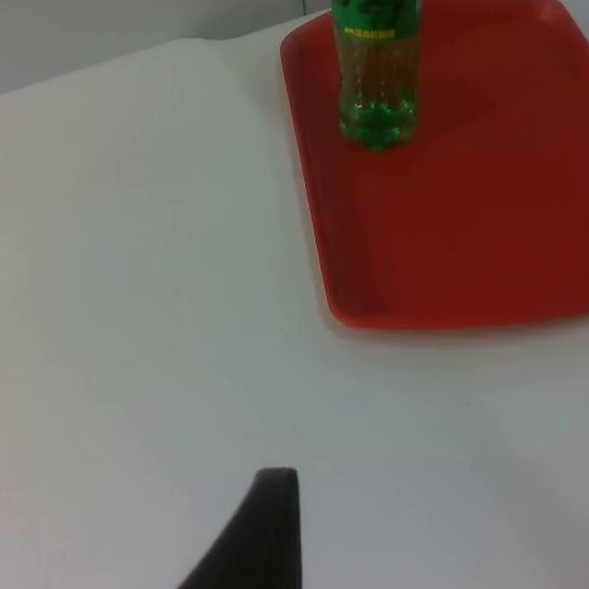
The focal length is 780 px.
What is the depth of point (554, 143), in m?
0.60
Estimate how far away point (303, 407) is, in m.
0.47
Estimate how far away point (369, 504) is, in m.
0.42
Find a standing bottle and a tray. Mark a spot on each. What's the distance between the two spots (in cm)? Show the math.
Standing bottle: at (378, 64), depth: about 55.4 cm
Tray: at (519, 216), depth: about 55.3 cm
Offset across the image: about 14.7 cm
Depth offset = 55.4 - 55.3 = 0.1 cm
Distance = sqrt(offset across the image^2 + depth offset^2) = sqrt(14.7^2 + 0.1^2) = 14.7 cm
